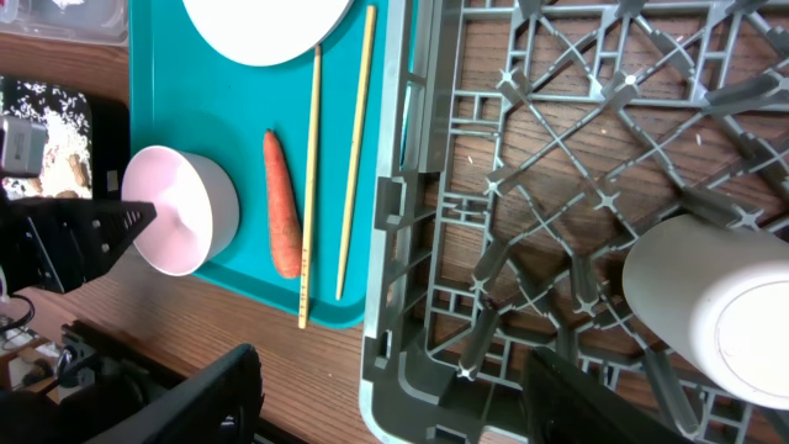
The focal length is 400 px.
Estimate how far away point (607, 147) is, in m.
0.255
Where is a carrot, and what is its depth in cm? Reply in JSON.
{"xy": [284, 216], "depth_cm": 34.3}
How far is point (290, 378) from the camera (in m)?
0.405
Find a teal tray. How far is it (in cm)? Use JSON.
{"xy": [210, 100], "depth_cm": 38.0}
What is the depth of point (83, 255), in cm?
31.2
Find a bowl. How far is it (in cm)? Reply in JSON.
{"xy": [174, 179], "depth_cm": 39.8}
